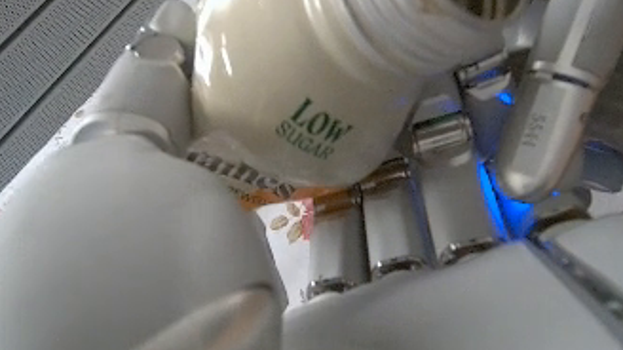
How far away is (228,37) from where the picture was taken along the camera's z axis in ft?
0.295

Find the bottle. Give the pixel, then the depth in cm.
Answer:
(320,48), 8.6 cm

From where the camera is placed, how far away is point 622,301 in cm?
6.2

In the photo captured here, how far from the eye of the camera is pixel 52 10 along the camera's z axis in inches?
47.22

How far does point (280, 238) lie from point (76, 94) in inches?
45.92

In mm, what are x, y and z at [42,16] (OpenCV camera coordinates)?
(-780, -422, 1186)

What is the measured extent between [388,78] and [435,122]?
3.3cm

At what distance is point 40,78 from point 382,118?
57.44 inches

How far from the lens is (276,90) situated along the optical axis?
0.300ft

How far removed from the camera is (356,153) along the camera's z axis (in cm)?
10.2

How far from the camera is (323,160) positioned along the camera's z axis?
0.102 meters

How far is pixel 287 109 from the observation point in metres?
0.094

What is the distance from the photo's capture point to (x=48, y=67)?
1.261m

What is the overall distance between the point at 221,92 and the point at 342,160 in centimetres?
3.2

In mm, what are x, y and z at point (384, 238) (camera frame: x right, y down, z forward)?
(20, 16, 116)
